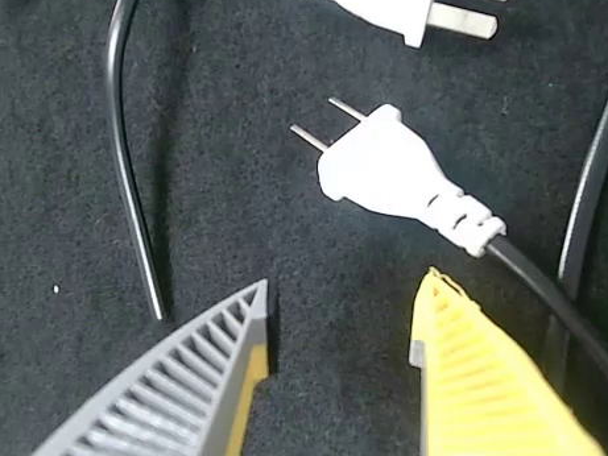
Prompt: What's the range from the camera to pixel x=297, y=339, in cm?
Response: It's roughly 15.1 cm from the lens.

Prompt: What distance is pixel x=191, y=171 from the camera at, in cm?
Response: 16.7 cm from the camera.

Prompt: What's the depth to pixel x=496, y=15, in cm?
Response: Roughly 14.0 cm from the viewpoint.

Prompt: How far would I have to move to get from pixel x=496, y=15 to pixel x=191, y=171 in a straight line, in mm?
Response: The distance is about 88 mm.

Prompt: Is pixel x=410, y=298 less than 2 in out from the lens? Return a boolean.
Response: False

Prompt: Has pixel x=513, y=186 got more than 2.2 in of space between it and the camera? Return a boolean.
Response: True

